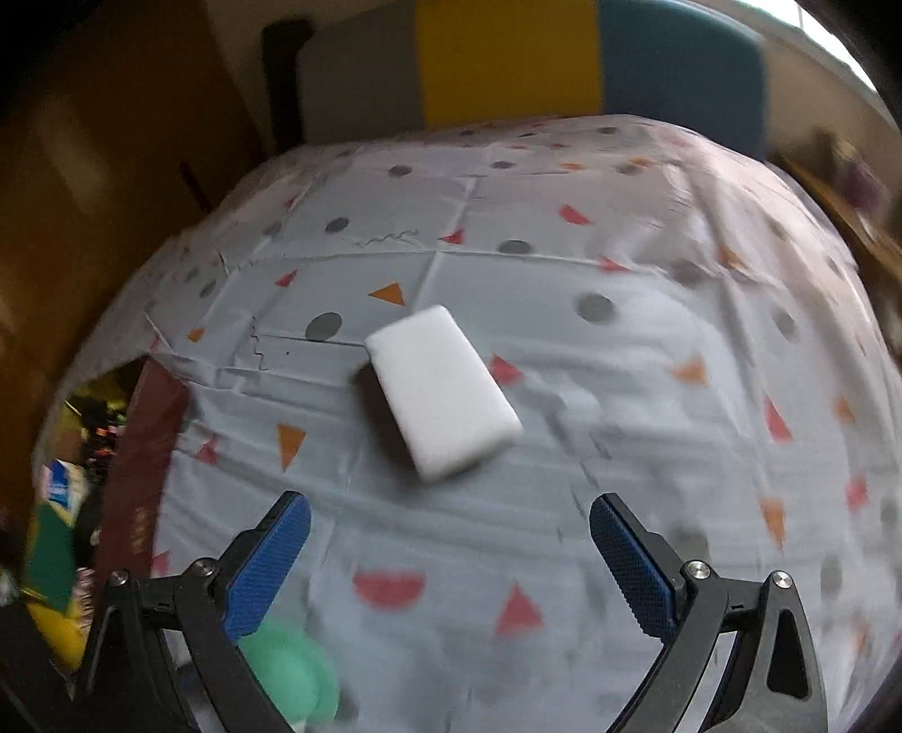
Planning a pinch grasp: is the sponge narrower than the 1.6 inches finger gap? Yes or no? no
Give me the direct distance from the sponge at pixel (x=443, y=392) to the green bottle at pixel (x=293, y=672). 7.2 inches
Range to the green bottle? 5.0 inches
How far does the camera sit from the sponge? 7.3 inches
